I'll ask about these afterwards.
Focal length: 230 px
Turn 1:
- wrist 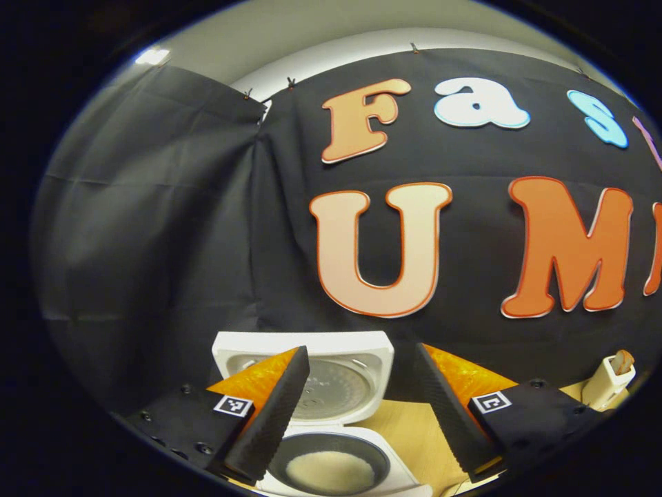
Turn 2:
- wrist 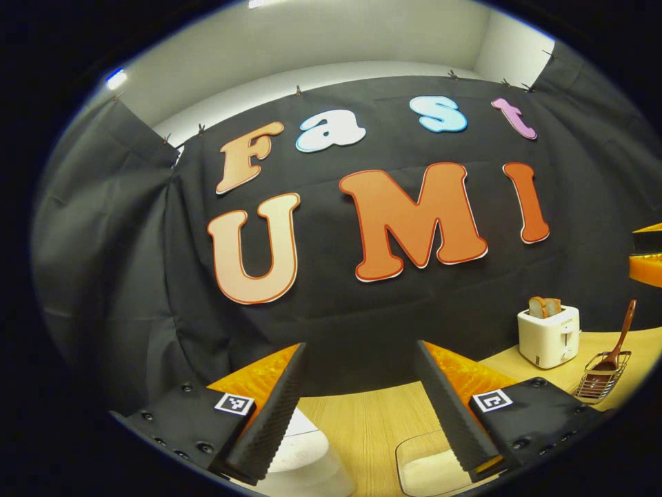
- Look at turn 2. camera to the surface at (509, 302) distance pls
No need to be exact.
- 42 cm
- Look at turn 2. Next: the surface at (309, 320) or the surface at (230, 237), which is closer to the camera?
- the surface at (309, 320)
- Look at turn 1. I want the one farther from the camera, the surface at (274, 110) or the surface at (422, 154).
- the surface at (274, 110)
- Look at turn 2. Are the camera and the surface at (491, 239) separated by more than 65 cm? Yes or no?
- no
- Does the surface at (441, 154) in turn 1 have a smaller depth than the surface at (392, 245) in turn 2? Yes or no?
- yes
